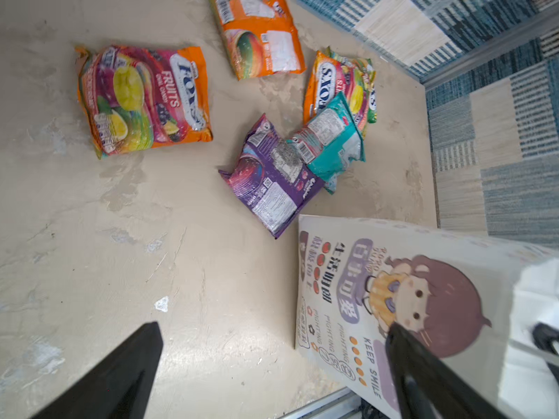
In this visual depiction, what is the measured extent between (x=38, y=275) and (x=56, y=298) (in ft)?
0.094

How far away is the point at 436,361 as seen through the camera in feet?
0.257

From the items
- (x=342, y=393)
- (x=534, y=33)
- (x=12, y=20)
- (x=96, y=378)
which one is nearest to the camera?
(x=96, y=378)

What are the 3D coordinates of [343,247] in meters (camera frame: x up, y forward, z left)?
(-0.044, 0.298, -0.080)

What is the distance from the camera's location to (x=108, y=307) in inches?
10.32

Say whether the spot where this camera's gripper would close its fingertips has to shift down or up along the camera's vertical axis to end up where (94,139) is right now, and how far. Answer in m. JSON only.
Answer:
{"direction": "up", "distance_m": 0.119}

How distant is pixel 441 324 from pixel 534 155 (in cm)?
63.8

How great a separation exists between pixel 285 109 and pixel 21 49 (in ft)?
1.143

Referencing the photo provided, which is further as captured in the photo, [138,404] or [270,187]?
[270,187]

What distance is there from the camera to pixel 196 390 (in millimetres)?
305

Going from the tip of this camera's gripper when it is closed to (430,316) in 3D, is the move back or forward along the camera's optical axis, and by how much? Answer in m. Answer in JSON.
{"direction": "forward", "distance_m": 0.117}

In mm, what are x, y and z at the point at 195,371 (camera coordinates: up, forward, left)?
(-196, 306, 110)

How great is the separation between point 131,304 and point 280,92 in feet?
1.272

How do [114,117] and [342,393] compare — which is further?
[342,393]

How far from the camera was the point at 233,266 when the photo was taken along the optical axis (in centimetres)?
34.6

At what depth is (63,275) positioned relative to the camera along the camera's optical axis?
0.243m

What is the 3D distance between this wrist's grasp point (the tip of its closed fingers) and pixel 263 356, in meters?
0.311

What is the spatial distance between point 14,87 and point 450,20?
84.3 cm

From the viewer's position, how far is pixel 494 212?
635mm

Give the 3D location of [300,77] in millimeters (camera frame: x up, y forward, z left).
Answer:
(247, 462, -41)

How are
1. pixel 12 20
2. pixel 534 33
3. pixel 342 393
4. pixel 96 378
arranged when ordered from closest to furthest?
pixel 96 378
pixel 12 20
pixel 342 393
pixel 534 33

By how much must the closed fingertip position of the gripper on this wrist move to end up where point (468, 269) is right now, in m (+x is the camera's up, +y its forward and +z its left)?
(0.003, 0.102, -0.158)

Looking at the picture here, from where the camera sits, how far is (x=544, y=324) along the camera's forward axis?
260mm

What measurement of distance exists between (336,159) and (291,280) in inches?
8.50

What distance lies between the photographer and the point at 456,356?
0.196 meters

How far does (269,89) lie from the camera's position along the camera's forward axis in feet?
1.367

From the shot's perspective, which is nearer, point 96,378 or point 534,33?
point 96,378
